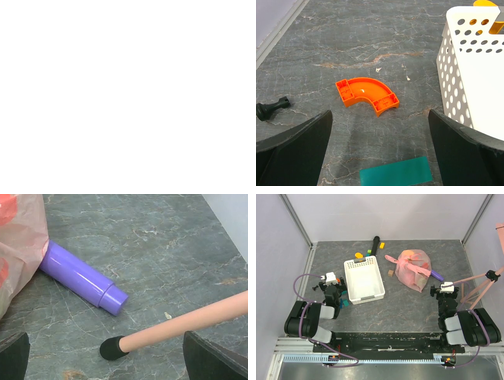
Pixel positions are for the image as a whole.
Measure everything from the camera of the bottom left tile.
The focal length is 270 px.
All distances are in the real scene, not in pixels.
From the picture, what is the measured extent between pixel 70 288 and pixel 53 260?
0.107 feet

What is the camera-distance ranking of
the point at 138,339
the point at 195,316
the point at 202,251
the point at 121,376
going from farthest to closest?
the point at 202,251
the point at 121,376
the point at 138,339
the point at 195,316

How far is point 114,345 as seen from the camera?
22.6 cm

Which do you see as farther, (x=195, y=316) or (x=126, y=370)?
(x=126, y=370)

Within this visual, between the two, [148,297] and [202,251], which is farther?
[202,251]

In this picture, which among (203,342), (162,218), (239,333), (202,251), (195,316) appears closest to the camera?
(203,342)

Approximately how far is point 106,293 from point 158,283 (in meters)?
0.086

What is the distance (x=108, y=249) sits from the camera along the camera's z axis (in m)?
0.345

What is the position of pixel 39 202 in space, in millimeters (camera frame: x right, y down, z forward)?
(-82, -81, 259)

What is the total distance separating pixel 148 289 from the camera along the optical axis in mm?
312

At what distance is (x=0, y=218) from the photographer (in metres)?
0.220

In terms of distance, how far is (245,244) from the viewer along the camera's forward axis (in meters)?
0.456

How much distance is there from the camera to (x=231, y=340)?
0.944ft

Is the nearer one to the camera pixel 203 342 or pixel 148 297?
pixel 203 342

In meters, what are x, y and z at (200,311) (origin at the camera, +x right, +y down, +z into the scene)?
(0.050, 0.017, 0.176)

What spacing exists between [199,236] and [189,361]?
301mm

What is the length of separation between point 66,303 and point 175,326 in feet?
0.425

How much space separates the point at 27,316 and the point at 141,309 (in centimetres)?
11.9

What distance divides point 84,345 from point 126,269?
4.69 inches

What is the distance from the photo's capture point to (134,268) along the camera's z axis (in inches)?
13.04

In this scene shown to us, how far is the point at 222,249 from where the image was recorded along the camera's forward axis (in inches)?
15.71

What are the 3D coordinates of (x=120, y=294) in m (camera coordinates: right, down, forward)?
(-0.004, 0.008, 0.263)

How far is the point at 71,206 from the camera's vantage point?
0.393 metres
